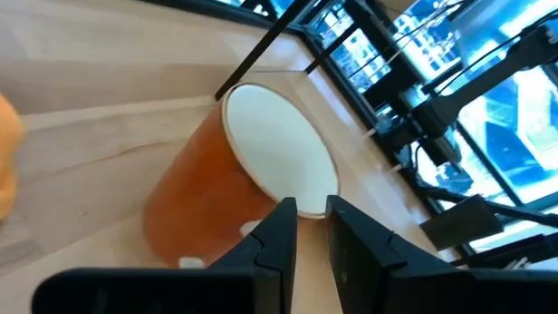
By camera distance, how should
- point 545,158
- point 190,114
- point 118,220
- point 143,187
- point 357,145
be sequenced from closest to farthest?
1. point 118,220
2. point 143,187
3. point 190,114
4. point 357,145
5. point 545,158

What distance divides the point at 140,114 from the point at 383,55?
0.955m

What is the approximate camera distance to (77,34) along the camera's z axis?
0.266m

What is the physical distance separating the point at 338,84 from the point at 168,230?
65.4 cm

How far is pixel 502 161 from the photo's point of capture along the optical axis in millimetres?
2726

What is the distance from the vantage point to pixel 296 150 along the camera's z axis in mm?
194

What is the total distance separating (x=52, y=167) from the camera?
19.3 cm

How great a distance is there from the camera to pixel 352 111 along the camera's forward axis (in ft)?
2.440

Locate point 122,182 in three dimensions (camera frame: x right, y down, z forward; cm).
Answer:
(-12.0, 2.0, 22.3)

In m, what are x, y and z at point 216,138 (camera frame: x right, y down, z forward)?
(-0.032, -0.010, 0.151)

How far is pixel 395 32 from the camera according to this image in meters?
1.053

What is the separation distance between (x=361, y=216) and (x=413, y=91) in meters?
1.093

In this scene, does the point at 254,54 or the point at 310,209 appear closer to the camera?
the point at 310,209

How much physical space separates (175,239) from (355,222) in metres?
0.148

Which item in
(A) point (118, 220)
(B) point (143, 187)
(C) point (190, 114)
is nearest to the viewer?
(A) point (118, 220)

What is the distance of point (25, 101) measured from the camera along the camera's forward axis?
0.665 ft

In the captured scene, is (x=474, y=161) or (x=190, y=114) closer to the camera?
(x=190, y=114)

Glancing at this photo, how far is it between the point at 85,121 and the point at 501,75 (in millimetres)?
768

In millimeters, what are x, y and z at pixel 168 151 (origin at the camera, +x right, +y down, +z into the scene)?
(-103, -5, 270)

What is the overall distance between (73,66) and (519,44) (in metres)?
0.787

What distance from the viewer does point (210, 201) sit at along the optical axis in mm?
159

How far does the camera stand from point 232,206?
15.3 cm

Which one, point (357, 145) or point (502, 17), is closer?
point (357, 145)
